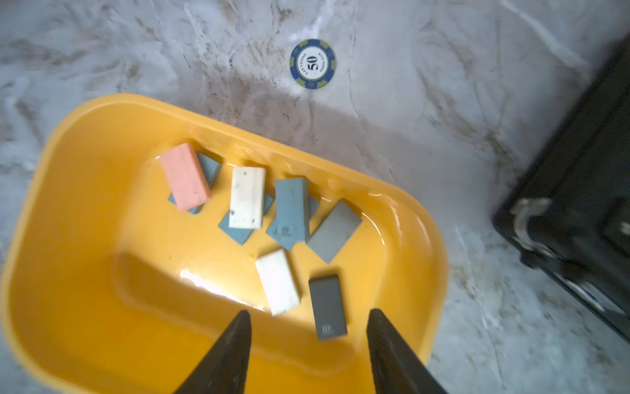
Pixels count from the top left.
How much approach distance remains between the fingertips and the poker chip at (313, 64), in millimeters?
157 mm
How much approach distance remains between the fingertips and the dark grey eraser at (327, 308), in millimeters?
60 mm
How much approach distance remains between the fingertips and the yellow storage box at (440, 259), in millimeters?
36 mm
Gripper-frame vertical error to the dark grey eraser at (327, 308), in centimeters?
down: 6.8 cm
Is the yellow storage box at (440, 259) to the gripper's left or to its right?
right
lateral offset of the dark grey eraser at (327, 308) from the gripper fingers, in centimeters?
right: 1.3 cm
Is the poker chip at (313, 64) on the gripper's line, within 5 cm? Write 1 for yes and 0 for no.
0
